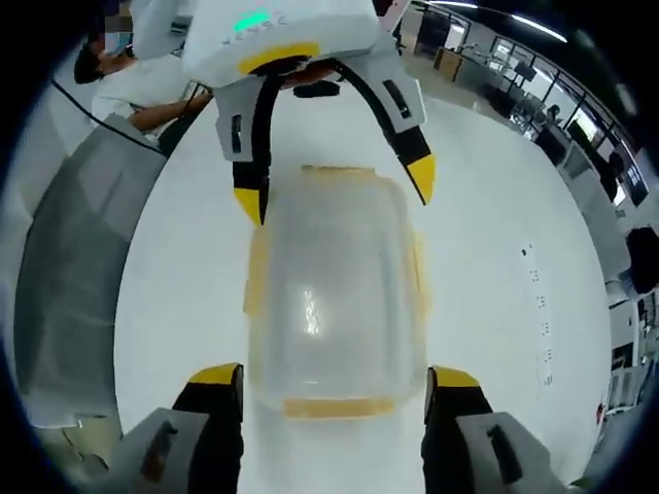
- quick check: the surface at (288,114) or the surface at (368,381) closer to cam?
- The surface at (368,381)
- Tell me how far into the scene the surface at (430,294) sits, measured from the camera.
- ~20.9 cm
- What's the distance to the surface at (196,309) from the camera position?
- ~18.9 cm
